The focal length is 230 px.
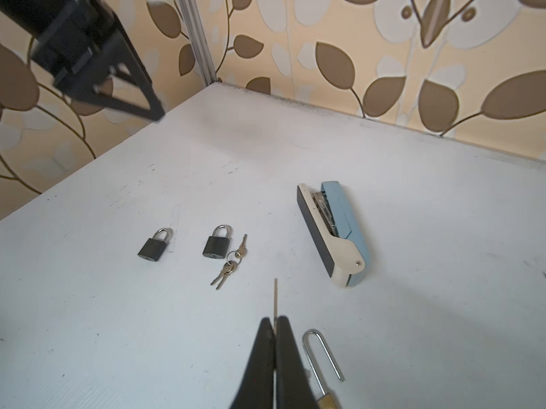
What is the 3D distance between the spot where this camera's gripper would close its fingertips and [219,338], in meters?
0.212

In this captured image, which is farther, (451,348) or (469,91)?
(469,91)

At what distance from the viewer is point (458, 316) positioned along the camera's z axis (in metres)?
0.257

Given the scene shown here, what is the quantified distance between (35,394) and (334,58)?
0.679 metres

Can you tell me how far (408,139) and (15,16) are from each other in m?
0.546

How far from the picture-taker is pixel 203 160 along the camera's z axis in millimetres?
484

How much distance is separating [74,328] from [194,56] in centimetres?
71.4

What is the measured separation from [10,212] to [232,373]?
70.4 centimetres

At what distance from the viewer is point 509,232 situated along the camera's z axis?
0.309 meters

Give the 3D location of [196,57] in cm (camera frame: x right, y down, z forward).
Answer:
(-23.9, -43.3, 71.0)

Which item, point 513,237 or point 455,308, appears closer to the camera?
point 455,308

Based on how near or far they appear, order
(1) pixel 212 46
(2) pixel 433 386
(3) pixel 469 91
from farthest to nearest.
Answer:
(1) pixel 212 46
(3) pixel 469 91
(2) pixel 433 386

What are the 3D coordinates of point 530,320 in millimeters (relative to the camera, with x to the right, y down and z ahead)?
(278, 117, 247)

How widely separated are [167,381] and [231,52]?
0.715m

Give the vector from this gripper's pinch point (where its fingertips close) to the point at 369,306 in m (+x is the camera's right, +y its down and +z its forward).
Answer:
(0.114, 0.065, 0.179)

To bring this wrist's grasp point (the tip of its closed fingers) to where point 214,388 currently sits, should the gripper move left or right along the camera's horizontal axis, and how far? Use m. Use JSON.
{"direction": "left", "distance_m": 0.061}

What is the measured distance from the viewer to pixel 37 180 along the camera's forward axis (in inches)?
20.47

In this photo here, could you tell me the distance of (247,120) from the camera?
1.843 ft

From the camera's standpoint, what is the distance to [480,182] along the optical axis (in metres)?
0.367

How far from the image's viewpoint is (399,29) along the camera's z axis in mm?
401

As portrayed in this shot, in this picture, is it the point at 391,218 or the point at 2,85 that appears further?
the point at 2,85

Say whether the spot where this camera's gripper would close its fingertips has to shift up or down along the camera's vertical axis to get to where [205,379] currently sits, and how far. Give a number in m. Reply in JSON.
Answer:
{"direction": "down", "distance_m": 0.127}

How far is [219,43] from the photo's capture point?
2.170 feet

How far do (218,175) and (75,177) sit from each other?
0.324 meters

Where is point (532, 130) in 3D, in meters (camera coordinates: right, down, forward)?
(0.442, -0.119, 0.381)

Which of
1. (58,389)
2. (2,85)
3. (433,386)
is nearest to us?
(433,386)

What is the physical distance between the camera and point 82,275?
347 mm
